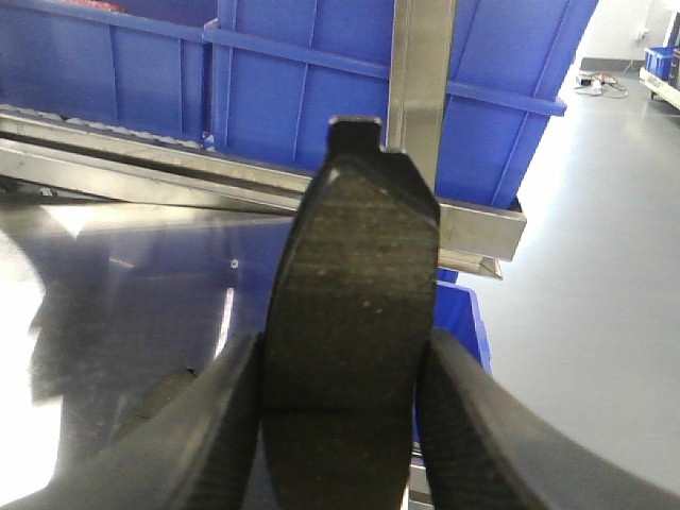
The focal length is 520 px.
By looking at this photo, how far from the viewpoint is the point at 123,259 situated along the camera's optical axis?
1.935ft

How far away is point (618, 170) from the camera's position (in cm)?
278.5

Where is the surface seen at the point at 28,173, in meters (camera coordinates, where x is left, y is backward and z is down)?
(0.424, -0.714, -0.088)

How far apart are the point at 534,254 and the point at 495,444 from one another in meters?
2.138

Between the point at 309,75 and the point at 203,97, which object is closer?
the point at 309,75

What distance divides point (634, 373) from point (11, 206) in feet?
5.171

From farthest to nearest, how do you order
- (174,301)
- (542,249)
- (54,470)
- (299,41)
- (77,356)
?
(542,249)
(299,41)
(174,301)
(77,356)
(54,470)

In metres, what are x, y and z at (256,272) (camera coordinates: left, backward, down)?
(0.095, -0.577, 0.037)

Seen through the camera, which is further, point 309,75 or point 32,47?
point 32,47

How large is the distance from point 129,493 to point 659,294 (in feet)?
6.983

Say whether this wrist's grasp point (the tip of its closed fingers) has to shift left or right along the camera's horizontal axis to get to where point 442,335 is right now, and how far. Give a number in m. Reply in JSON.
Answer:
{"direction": "right", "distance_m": 0.021}

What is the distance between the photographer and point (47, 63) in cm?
77.6

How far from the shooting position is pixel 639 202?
2.477 m

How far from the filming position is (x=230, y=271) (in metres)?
0.577

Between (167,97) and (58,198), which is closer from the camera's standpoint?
(58,198)

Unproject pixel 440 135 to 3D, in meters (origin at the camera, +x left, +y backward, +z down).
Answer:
(-0.112, -0.616, -0.120)

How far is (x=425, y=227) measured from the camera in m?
0.111

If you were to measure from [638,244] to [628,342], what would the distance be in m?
0.656

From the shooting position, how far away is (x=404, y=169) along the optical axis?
0.116 metres

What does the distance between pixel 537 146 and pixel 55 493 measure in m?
0.717

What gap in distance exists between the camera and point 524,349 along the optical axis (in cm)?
161.7

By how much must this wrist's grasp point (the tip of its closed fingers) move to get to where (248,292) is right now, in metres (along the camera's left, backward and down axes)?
(0.099, -0.426, 0.026)

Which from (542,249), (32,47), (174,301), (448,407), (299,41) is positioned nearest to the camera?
(448,407)

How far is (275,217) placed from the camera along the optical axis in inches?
27.09

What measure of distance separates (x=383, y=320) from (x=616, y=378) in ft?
5.384

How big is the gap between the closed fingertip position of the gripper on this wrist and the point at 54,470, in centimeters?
34.0

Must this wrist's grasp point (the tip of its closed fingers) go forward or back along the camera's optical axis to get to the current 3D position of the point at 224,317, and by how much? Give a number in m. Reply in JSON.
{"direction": "forward", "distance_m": 0.390}
